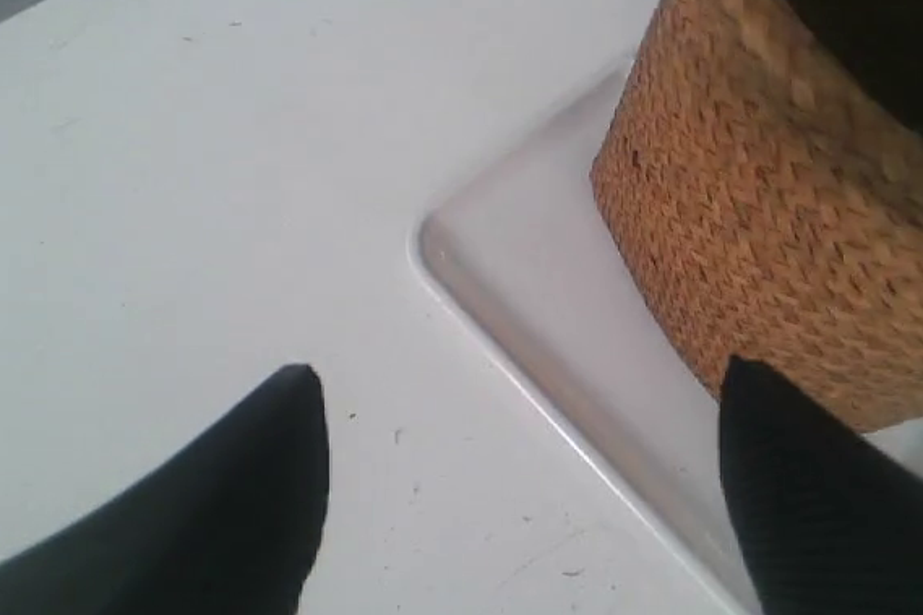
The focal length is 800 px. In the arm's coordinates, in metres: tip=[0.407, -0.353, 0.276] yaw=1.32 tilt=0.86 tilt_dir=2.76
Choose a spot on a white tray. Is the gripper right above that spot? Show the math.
White tray: pixel (519, 249)
Where the gripper would land: (421, 563)
Gap right in the image: about 0.039 m
Gap up in the image: about 0.140 m
Image right, in the arm's axes = (cos(yaw), sin(yaw)) = (cos(1.32), sin(1.32)) = (0.248, 0.969)
Image up, in the arm's axes = (-sin(yaw), cos(yaw)) = (-0.969, 0.248)
Move = gap right * image right + gap up * image up = 0.039 * (0.248, 0.969) + 0.140 * (-0.969, 0.248) = (-0.126, 0.073) m
New position = tip + move = (0.407, -0.353) + (-0.126, 0.073) = (0.281, -0.280) m
Distance to move = sqrt((-0.126)^2 + 0.073^2) = 0.146 m
Lined up (within 0.02 m)? 0.146 >= 0.02, so no
